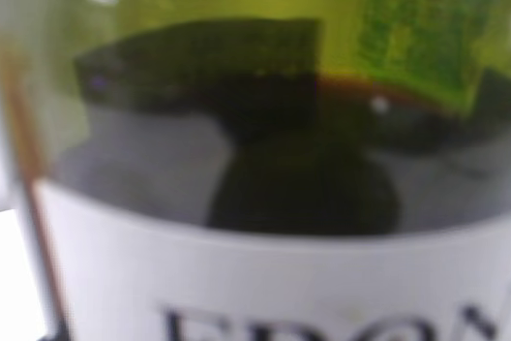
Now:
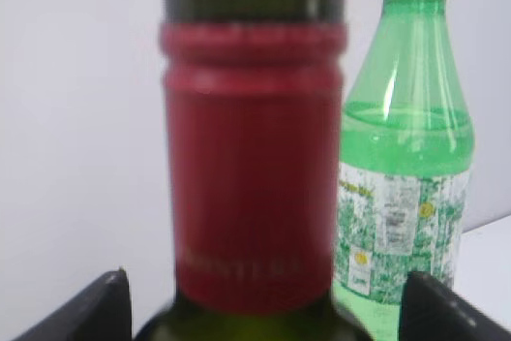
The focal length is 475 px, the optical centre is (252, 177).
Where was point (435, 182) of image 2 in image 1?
out of view
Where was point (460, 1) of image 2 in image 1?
out of view
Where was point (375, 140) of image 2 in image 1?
out of view
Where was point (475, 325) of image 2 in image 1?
on the gripper
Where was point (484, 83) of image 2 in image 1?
out of view
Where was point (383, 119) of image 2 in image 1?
out of view
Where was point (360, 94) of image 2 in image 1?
out of view
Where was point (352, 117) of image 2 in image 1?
out of view
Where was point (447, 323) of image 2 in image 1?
on the gripper
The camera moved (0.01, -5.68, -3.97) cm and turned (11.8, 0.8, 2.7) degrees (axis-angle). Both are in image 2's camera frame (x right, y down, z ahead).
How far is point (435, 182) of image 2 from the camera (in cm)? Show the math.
Match in image 1: out of view, so can't triangulate
Depth by eye ~ 18.9 cm
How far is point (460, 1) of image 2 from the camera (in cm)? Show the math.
Match in image 1: out of view, so can't triangulate
Depth by eye ~ 36.4 cm
